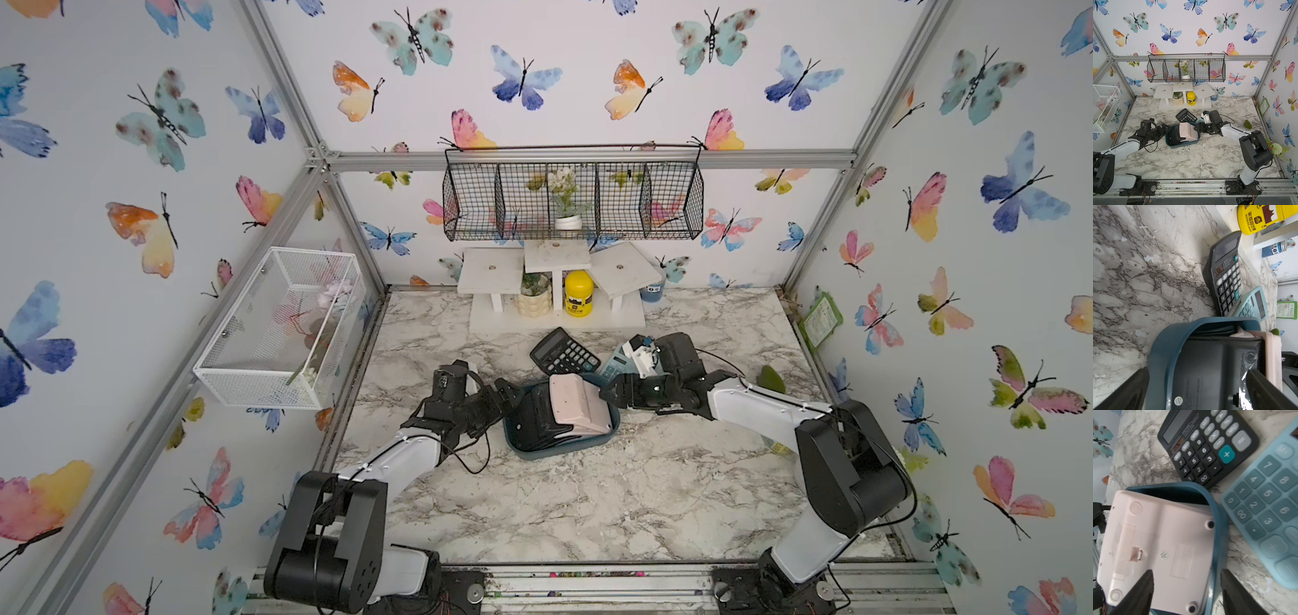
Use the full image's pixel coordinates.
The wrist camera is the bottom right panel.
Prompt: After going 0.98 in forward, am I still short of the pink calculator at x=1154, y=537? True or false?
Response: True

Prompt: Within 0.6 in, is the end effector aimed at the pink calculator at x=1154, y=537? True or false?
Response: False

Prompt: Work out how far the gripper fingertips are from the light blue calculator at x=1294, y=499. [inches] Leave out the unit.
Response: 4.7

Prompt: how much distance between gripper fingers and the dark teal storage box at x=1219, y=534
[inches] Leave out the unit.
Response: 1.8

